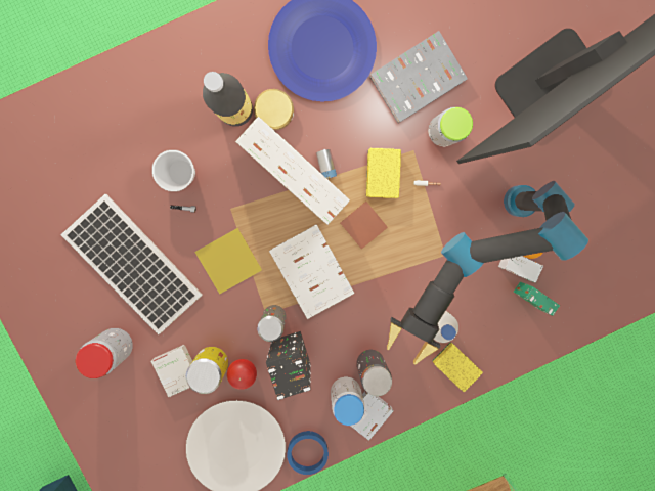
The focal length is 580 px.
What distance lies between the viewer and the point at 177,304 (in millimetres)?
1287

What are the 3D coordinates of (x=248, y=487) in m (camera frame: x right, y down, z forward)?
(-0.180, 0.551, 1.324)

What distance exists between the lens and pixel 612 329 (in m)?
1.34

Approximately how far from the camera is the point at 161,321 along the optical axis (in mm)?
1291

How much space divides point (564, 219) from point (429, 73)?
49.9 centimetres

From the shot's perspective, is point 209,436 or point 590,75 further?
point 209,436

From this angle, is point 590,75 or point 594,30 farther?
point 594,30

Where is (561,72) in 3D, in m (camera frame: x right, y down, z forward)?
(0.472, -0.351, 1.159)

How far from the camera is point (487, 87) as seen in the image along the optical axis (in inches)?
50.69

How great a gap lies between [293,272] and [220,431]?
40.2 cm

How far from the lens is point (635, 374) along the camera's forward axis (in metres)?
2.23

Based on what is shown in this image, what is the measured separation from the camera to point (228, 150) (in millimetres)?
1281

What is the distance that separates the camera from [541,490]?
7.402 feet

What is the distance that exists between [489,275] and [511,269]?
2.38 inches

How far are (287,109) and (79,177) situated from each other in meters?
0.48

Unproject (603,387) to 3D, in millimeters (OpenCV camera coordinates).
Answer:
(1074, 552, 2231)

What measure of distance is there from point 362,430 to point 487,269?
0.46m

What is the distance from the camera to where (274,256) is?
1.28 meters

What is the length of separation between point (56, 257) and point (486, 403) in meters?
1.63

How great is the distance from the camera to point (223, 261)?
1.30 m
